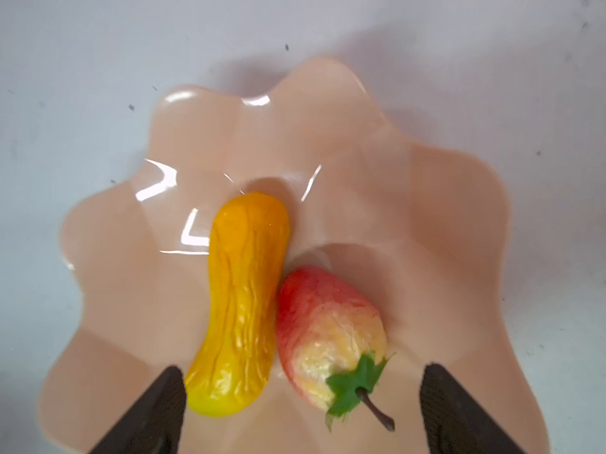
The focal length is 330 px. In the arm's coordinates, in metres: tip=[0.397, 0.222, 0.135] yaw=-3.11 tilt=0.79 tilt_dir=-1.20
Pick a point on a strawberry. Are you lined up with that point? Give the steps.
Strawberry: at (331, 336)
Going straight down, the gripper lands at: (342, 346)
Offset right in the picture ≈ -0.006 m
Offset up in the picture ≈ 0.004 m
Picture right, in the arm's axes = (cos(yaw), sin(yaw)) = (cos(-3.11), sin(-3.11)) = (-1.000, -0.032)
Picture up, in the arm's axes = (-sin(yaw), cos(yaw)) = (0.032, -1.000)
Move = offset right · picture right + offset up · picture up = -0.006 · (-1.000, -0.032) + 0.004 · (0.032, -1.000) = (0.006, -0.004) m
Goal = tip + move = (0.397, 0.222) + (0.006, -0.004) = (0.403, 0.218) m
Length of the move = √(0.006² + (-0.004)²) = 0.007 m
Lined up (within 0.02 m)? 0.007 < 0.02, so yes
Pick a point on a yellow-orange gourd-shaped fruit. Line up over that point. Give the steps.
Yellow-orange gourd-shaped fruit: at (225, 379)
Going straight down, the gripper lands at: (342, 346)
Offset right in the picture ≈ -0.067 m
Offset up in the picture ≈ -0.020 m
Picture right, in the arm's axes = (cos(yaw), sin(yaw)) = (cos(-3.11), sin(-3.11)) = (-1.000, -0.032)
Picture up, in the arm's axes = (-sin(yaw), cos(yaw)) = (0.032, -1.000)
Move = offset right · picture right + offset up · picture up = -0.067 · (-1.000, -0.032) + (-0.020) · (0.032, -1.000) = (0.066, 0.022) m
Goal = tip + move = (0.397, 0.222) + (0.066, 0.022) = (0.463, 0.244) m
Length of the move = √(0.066² + 0.022²) = 0.070 m
Lined up to begin with (within 0.02 m)? 0.070 ≥ 0.02, so no
